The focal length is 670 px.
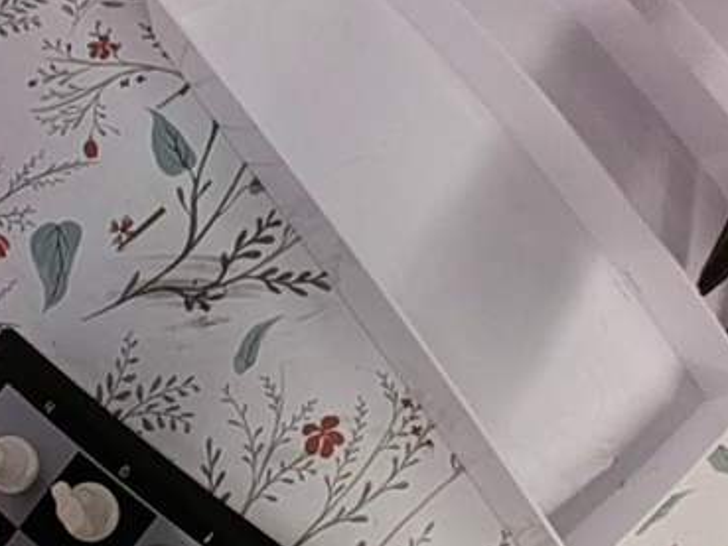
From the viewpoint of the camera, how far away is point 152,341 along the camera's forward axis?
0.219 m

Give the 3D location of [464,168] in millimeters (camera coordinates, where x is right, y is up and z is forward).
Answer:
(40, 41, 262)

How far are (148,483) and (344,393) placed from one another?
72mm

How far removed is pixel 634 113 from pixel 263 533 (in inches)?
9.43

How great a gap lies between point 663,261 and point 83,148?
22.3cm

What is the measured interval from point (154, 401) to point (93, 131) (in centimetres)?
10.9

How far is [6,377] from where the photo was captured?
19.1 cm

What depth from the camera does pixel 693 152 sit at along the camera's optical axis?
0.289 metres

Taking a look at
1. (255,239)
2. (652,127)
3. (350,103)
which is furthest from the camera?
(652,127)

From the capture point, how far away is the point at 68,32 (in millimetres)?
258

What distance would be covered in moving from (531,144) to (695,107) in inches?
3.70

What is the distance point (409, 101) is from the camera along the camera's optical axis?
10.58 inches

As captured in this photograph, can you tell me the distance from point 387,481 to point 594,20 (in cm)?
23.4

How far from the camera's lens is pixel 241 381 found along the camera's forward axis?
0.722 feet

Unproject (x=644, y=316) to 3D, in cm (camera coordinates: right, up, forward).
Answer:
(11.2, -1.6, 25.4)

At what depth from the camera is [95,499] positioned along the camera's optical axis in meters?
0.173

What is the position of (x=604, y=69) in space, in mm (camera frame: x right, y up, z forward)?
(114, 96, 296)

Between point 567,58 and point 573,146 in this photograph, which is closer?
point 573,146

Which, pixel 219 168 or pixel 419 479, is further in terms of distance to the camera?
pixel 219 168

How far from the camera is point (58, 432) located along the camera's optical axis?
0.187 m

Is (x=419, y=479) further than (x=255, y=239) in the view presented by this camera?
No

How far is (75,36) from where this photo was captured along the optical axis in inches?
10.16

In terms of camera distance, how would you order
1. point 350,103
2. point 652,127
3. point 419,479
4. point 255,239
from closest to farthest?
point 419,479
point 255,239
point 350,103
point 652,127
